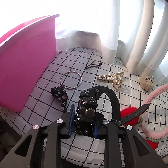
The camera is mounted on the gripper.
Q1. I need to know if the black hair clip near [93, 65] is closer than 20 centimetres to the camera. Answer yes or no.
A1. no

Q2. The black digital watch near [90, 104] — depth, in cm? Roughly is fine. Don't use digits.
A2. nine centimetres

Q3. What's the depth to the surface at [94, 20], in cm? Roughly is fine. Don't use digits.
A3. twenty-six centimetres

